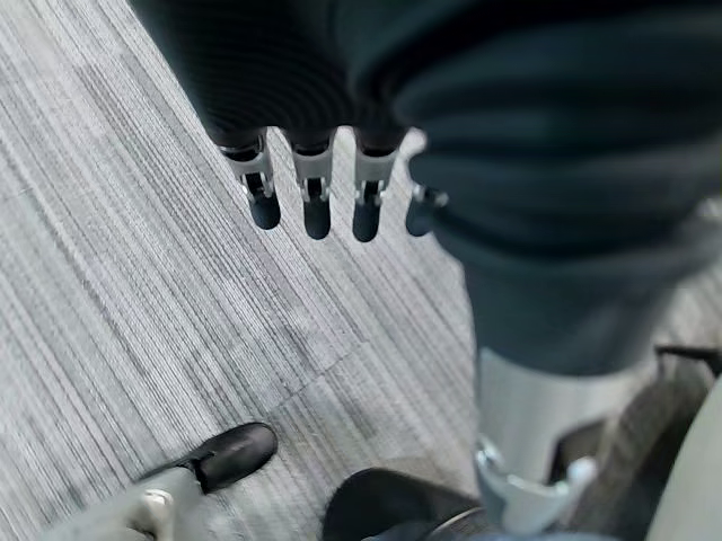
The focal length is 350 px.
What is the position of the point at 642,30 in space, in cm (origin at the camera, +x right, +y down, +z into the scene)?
(2.9, -2.8, 3.7)

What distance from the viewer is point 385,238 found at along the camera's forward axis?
1.940ft

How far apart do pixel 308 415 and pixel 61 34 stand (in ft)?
2.275

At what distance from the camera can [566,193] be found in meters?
0.047

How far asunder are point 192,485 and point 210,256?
0.305 metres

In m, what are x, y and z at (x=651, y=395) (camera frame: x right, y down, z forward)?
(0.532, 0.196, 0.664)

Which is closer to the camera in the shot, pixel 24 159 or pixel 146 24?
pixel 146 24

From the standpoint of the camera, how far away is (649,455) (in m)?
0.621

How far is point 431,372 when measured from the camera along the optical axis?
21.82 inches

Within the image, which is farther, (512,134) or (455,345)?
(455,345)

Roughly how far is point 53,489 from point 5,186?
0.406m

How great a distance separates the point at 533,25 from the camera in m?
0.042

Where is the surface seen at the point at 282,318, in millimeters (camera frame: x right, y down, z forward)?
(-128, 41, 527)

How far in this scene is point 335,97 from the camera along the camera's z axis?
73 mm

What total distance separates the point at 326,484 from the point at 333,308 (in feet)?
0.812

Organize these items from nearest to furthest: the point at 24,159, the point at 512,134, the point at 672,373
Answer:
the point at 512,134
the point at 24,159
the point at 672,373

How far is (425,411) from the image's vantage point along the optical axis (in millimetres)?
538

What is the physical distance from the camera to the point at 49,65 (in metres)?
0.521

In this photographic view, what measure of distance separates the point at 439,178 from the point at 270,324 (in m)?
0.491

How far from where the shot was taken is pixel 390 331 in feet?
1.820

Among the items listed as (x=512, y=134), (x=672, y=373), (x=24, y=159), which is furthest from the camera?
(x=672, y=373)

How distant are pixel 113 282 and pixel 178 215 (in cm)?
12.8
